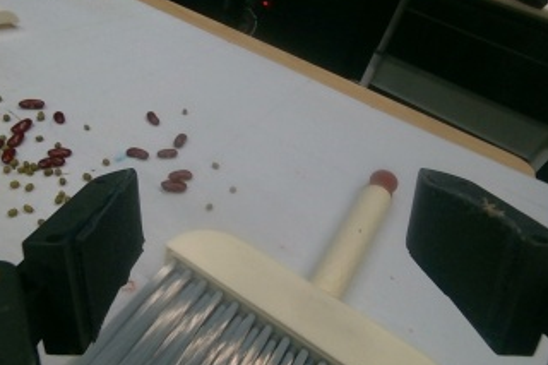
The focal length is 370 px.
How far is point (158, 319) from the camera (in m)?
0.177
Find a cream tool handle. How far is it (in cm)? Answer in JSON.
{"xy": [341, 261], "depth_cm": 24.0}
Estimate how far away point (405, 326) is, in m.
0.216
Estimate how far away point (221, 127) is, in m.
0.328
